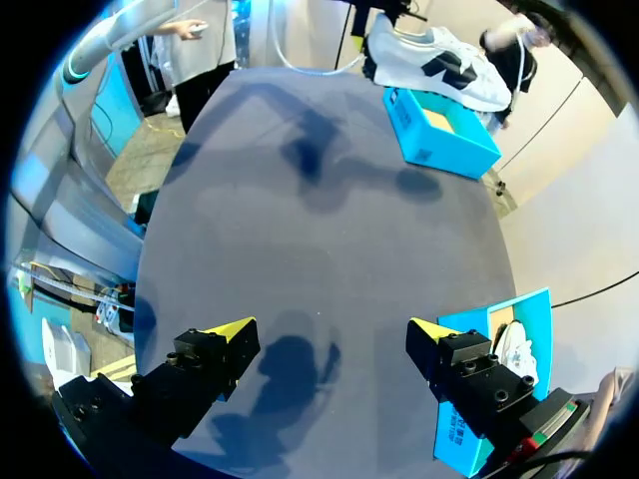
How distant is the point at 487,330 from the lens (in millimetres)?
243

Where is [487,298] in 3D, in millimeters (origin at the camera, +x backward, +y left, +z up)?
(-420, -395, -137)

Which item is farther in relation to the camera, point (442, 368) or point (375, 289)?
point (375, 289)

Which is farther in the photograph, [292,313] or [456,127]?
[456,127]

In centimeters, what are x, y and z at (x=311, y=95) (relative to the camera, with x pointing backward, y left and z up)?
(-58.7, 7.8, 51.7)

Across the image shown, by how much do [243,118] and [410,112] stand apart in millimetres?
482

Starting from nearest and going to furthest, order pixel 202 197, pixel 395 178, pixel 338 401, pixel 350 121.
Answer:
pixel 338 401
pixel 202 197
pixel 395 178
pixel 350 121

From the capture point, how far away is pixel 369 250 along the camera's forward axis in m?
0.411

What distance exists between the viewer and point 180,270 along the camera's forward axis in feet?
1.085

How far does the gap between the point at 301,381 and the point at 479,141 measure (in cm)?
83.9

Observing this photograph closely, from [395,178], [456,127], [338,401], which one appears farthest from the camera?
[456,127]

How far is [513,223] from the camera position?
3.994 ft

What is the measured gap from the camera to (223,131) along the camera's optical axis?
18.57 inches

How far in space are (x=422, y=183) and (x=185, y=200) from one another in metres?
0.591

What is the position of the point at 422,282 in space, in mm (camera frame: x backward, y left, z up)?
(-405, -186, -78)

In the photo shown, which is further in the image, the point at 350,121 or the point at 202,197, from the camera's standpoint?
the point at 350,121

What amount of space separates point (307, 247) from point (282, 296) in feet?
0.336

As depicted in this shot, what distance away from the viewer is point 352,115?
570 millimetres

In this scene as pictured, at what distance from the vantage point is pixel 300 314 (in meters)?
0.347

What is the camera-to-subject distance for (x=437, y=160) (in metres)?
0.505

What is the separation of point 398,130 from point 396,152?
0.090 meters

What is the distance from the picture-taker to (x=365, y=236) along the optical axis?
421 mm

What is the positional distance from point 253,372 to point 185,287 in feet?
0.661
